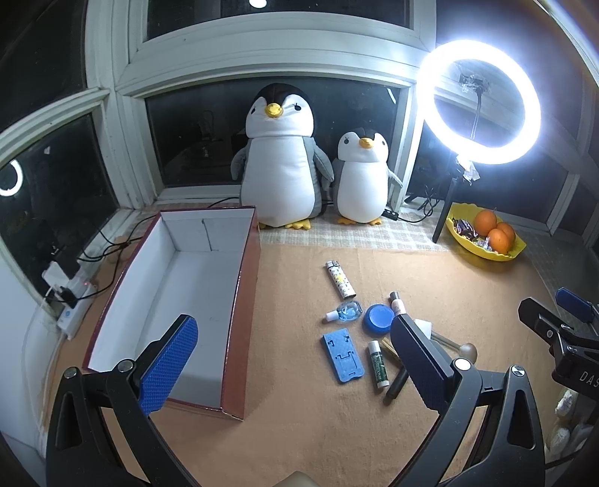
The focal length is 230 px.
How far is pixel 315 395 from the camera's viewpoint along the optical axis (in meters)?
0.252

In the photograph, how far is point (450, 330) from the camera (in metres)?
0.310

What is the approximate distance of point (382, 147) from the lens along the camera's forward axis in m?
0.409

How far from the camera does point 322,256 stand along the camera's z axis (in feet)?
1.439

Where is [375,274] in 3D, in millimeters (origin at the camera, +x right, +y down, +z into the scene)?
(149, 47, 405)

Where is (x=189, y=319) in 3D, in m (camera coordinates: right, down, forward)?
(-0.050, 0.033, 0.097)

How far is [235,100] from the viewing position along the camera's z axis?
1.448 ft

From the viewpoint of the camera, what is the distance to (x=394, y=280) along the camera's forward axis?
0.394m

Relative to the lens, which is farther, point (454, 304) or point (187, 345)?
point (454, 304)

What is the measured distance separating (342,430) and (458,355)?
21.9 cm

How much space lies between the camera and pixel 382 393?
249mm

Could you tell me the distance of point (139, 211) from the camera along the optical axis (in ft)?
1.832

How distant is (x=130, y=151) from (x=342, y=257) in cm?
60.3

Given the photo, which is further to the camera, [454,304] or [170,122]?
[170,122]

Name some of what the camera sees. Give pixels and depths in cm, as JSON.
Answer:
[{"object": "open red box", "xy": [176, 300], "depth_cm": 35.2}]

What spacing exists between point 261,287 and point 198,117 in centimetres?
43.9

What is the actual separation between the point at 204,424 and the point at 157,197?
611mm

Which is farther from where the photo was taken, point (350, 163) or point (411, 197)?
point (411, 197)
